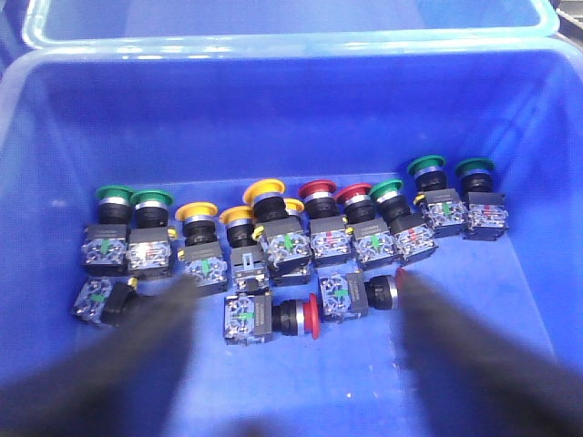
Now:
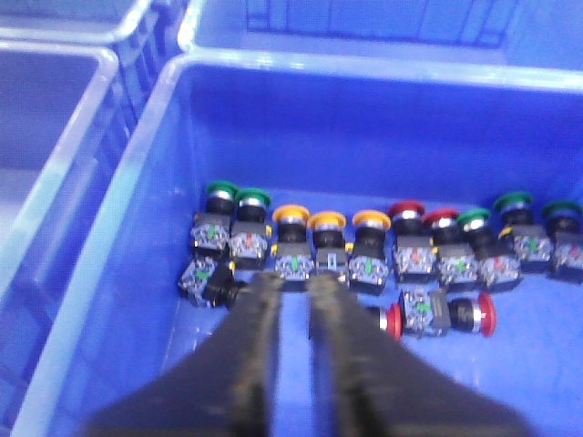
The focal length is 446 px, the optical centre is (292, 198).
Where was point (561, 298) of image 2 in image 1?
[478, 258]
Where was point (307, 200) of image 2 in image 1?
[216, 190]
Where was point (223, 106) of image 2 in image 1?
[92, 104]
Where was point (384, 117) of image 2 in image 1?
[279, 98]
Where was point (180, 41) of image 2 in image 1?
[26, 36]
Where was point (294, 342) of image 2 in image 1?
[212, 350]
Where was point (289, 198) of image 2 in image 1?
[194, 190]
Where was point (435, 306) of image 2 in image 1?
[353, 290]
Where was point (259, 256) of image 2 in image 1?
[162, 264]
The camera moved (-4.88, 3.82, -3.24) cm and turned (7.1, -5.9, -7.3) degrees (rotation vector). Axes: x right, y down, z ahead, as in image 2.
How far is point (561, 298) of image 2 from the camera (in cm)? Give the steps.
Same point in image 1: (478, 258)
Lens distortion: small
Without the rotation = (478, 258) rotated by (-7.1, 5.9, 7.3) degrees = (527, 348)
Parallax in y = 348 − 298 = 50 px
Pixels from centre = 348 − 198 = 150 px
Depth = (focal length × move down − pixels from centre × move ahead) ÷ parallax = (446 × 3.82 − 150 × (-3.24)) ÷ 50 = (1703.72 − (-486)) ÷ 50 = 2189.72 ÷ 50 = 43.8 cm
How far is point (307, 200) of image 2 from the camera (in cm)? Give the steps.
Same point in image 1: (216, 190)
Lens distortion: small
Without the rotation = (216, 190) rotated by (-7.1, 5.9, 7.3) degrees = (260, 238)
Parallax in x = 260 − 307 = -47 px
Pixels from centre = 260 − 292 = -32 px
Depth = (focal length × move right − pixels from centre × move ahead) ÷ parallax = (446 × (-4.88) − (-32) × (-3.24)) ÷ (-47) = (-2176.48 − 103.68) ÷ (-47) = -2280.16 ÷ (-47) = 48.5 cm
